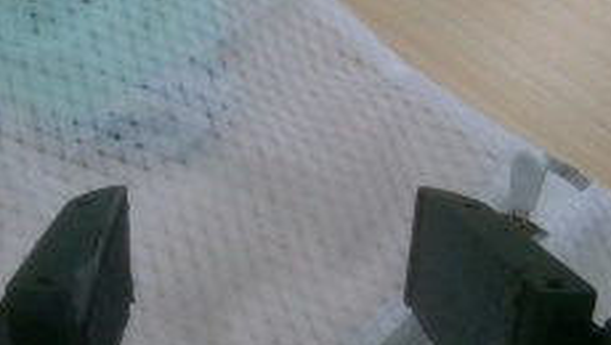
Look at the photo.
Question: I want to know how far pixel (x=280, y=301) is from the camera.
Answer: 17.3 cm.

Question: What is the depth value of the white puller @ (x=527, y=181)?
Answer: 20.0 cm.

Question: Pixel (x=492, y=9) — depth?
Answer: 25.9 cm.

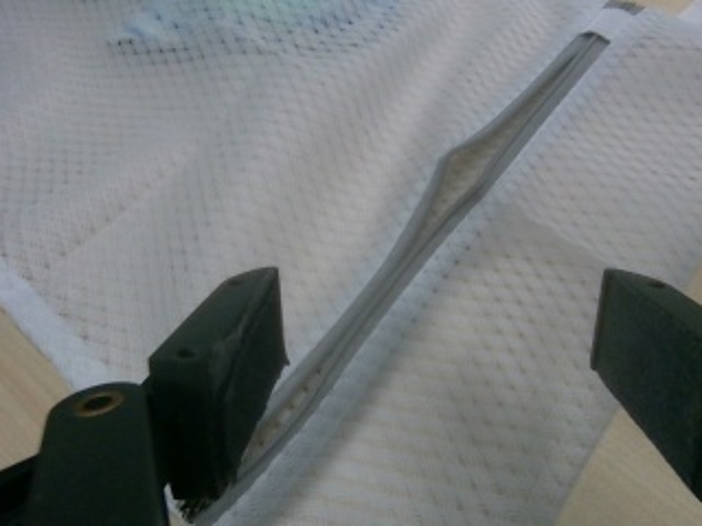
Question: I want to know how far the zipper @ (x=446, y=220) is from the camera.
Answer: 17.2 cm.

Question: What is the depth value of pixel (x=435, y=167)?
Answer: 18.5 cm.

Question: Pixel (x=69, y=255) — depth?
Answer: 19.4 cm.

